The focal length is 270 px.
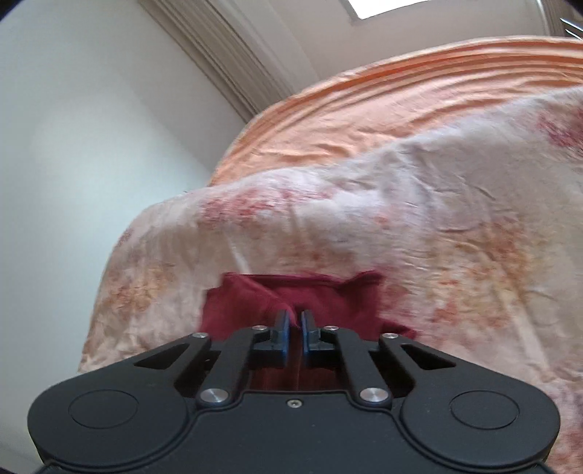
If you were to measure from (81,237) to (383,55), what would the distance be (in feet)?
7.932

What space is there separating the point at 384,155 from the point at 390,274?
195 mm

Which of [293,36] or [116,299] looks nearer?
[116,299]

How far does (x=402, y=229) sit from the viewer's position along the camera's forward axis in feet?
0.854

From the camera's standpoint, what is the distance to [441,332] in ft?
0.622

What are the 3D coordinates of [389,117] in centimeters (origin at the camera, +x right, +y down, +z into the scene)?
(23.0, -33.7, 58.8)

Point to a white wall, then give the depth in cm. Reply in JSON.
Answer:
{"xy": [91, 146], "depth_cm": 118.7}

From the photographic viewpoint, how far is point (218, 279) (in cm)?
36.6

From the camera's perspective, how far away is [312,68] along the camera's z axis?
183.4 centimetres

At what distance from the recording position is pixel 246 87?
2028 millimetres

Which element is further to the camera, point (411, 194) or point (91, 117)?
point (91, 117)

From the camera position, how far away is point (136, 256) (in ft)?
1.770

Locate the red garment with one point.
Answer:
[328, 303]

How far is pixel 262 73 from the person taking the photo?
6.235ft

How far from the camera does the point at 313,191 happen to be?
1.199ft

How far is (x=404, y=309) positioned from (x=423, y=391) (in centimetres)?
16.9

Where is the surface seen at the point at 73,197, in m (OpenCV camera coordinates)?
(-1.269, -0.306, 1.092)

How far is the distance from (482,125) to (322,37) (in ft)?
6.650

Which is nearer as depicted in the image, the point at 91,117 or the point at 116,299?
the point at 116,299
